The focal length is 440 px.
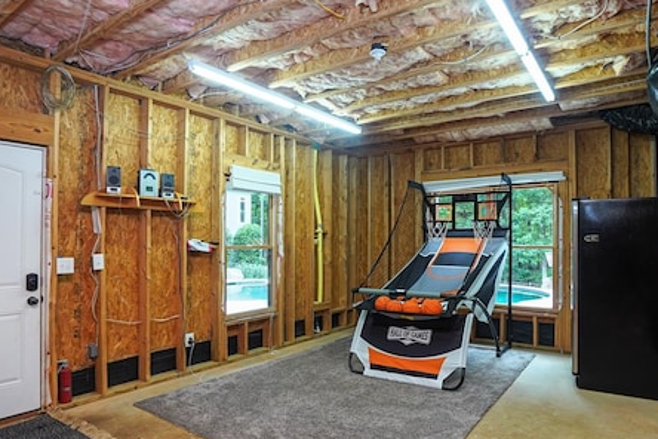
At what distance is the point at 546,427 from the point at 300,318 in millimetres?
3737

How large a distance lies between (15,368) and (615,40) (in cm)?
559

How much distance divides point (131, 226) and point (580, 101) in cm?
494

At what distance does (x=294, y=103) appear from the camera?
4692 millimetres

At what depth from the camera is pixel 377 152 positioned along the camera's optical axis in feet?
23.4

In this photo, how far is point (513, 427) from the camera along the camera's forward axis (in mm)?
3206

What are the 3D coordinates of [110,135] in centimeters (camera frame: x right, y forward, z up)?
(-210, 432, 80)

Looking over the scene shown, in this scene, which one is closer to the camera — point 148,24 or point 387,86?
point 148,24

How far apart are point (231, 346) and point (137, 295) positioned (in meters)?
1.50

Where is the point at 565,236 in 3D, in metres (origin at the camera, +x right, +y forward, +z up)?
(3.07, 5.52, -0.23)

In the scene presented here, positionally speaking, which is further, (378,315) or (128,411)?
(378,315)

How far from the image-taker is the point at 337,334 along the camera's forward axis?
659cm

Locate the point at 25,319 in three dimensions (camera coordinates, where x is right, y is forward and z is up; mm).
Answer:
(-2470, 3639, -824)

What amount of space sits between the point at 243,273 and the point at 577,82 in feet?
14.2

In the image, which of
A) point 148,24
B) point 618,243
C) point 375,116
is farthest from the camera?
point 375,116

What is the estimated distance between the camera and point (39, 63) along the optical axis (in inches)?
149

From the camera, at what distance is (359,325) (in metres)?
4.79

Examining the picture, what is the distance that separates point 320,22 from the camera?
335cm

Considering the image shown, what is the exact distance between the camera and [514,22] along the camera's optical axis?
3.00 meters

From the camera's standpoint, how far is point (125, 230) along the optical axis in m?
4.40

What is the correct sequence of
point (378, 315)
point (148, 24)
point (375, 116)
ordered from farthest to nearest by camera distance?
point (375, 116) > point (378, 315) > point (148, 24)

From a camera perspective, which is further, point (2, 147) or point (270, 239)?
point (270, 239)

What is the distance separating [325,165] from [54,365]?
4358mm
